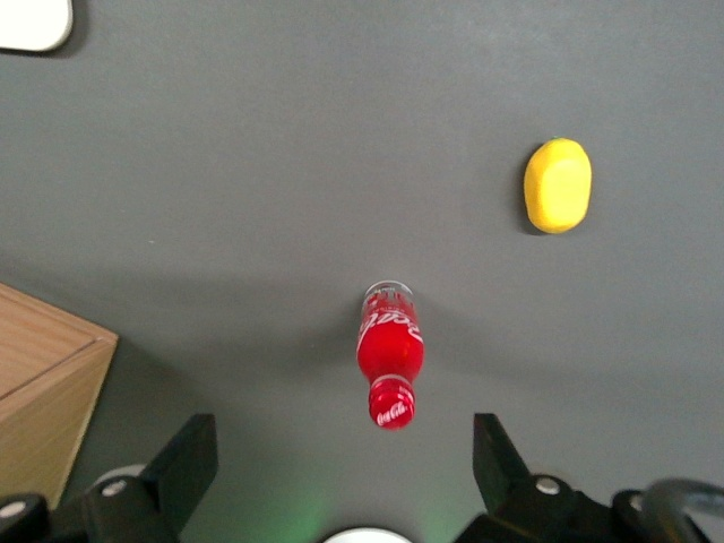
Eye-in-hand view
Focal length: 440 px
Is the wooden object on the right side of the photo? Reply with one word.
No
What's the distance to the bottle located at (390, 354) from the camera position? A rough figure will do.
~30 cm
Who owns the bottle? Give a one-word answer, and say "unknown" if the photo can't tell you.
Unknown
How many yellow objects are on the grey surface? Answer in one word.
One
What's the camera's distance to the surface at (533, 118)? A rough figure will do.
~39 cm
